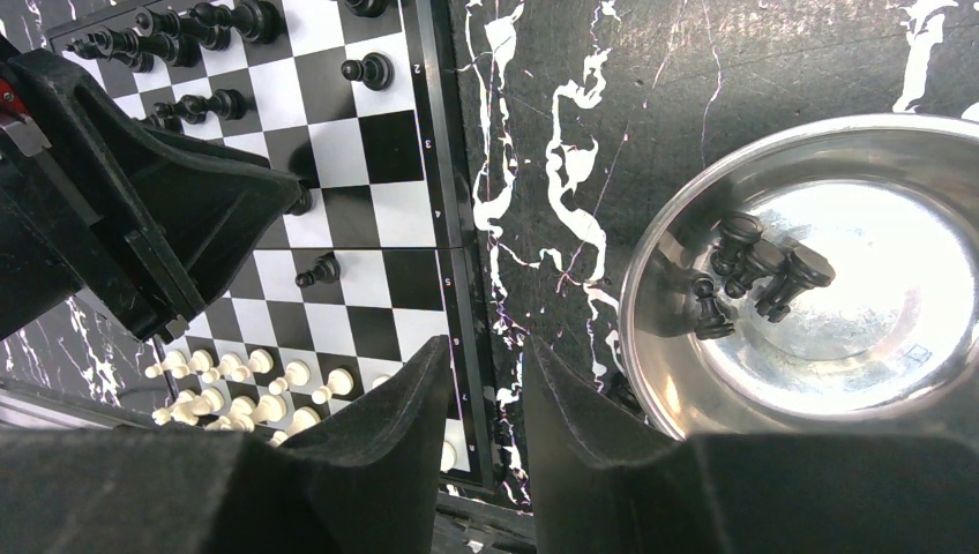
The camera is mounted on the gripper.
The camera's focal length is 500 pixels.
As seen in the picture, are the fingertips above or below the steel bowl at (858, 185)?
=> In the picture, the fingertips are below the steel bowl at (858, 185).
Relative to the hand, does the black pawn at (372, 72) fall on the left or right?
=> Left, I think.
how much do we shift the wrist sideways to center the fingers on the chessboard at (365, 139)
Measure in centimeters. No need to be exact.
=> 6 centimeters left, approximately.
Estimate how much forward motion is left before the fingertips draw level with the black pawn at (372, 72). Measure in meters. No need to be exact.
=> I'd say 0.13 meters.
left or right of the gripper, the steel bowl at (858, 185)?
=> Right, that's it.
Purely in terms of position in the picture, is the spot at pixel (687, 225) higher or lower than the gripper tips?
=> The spot at pixel (687, 225) is higher in the picture.
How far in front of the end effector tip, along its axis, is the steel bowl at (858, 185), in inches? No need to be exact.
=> It's 2 inches.
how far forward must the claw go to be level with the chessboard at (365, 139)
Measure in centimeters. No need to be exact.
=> The chessboard at (365, 139) is 12 centimeters ahead.
